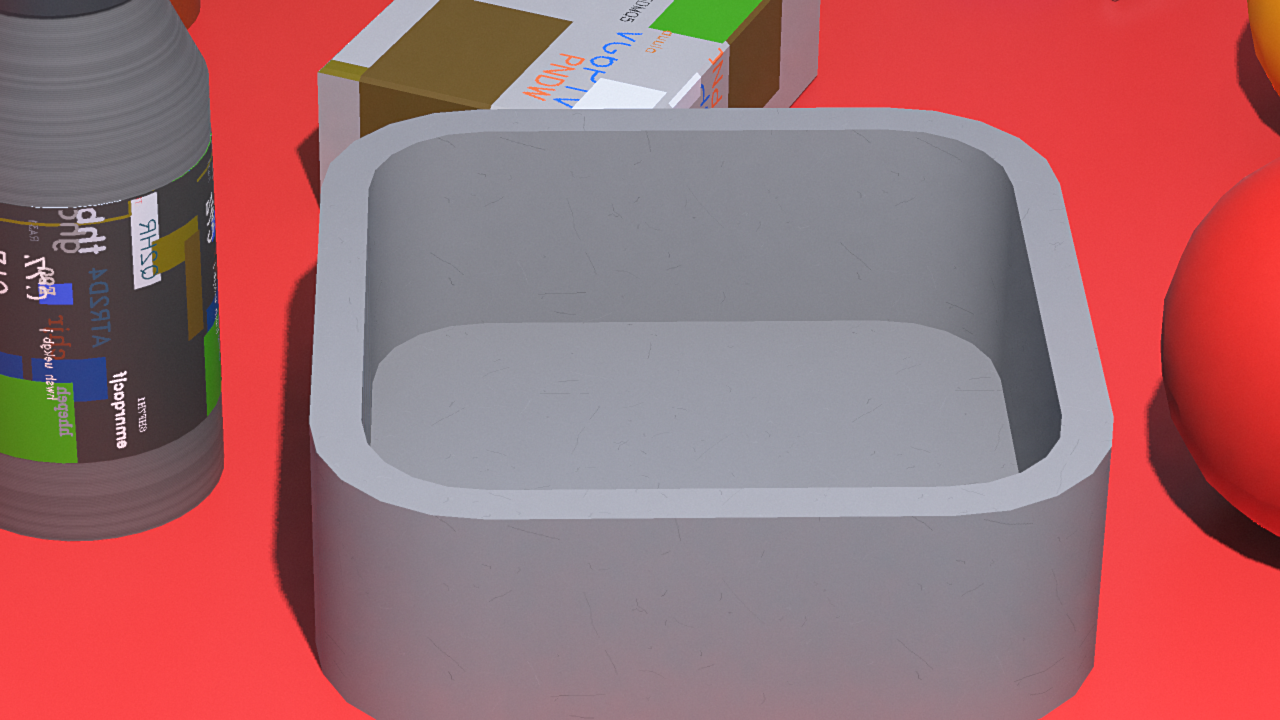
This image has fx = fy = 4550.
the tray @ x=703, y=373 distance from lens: 30.4 inches
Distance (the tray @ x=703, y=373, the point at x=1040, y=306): 3.0 inches
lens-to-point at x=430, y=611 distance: 26.6 inches
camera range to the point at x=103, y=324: 28.0 inches
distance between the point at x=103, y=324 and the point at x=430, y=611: 3.0 inches
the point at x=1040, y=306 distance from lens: 28.3 inches
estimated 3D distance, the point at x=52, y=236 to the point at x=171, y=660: 2.7 inches
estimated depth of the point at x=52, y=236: 27.6 inches
